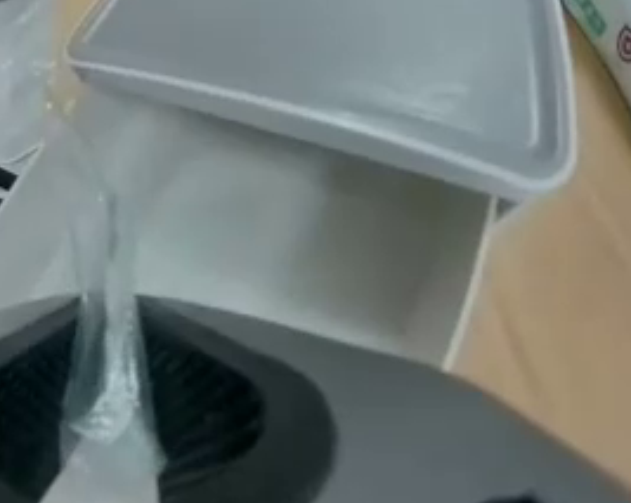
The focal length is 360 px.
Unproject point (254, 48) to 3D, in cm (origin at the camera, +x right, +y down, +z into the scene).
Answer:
(-1.8, -7.4, 12.0)

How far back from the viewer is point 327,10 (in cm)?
12.3

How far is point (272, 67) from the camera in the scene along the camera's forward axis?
0.386ft

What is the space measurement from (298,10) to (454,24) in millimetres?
58

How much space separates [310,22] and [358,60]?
0.083ft

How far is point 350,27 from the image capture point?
0.397 ft

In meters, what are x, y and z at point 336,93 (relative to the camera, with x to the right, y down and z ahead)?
(0.010, -0.049, 0.115)

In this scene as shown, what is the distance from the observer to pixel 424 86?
0.12 metres

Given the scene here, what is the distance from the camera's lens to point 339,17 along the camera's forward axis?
122 millimetres

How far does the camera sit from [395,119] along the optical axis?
11.3 centimetres

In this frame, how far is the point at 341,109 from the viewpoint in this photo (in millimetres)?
113

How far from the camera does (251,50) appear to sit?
0.12 meters

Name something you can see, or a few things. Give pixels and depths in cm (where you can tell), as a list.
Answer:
- white open box (332, 230)
- pale grey compartment tray (332, 8): 12.3 cm
